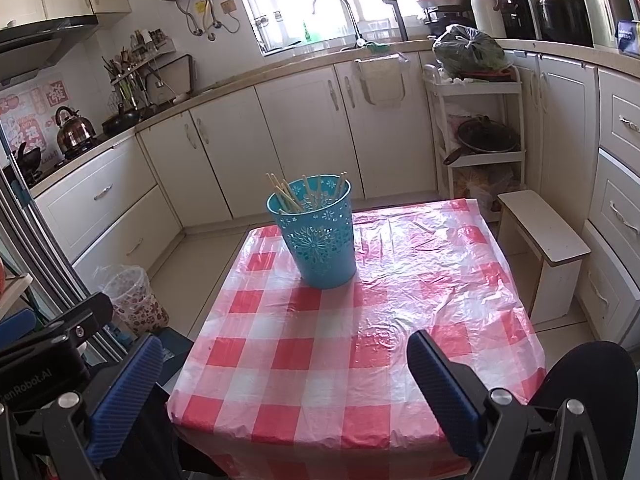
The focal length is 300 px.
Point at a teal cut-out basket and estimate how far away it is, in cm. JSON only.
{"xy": [319, 238], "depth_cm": 44.5}
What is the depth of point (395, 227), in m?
0.59
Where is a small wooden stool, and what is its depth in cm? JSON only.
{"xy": [531, 225], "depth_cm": 67.1}
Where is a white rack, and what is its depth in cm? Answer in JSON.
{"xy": [439, 92], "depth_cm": 84.7}
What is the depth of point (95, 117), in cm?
170.2
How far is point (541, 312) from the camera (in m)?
0.66
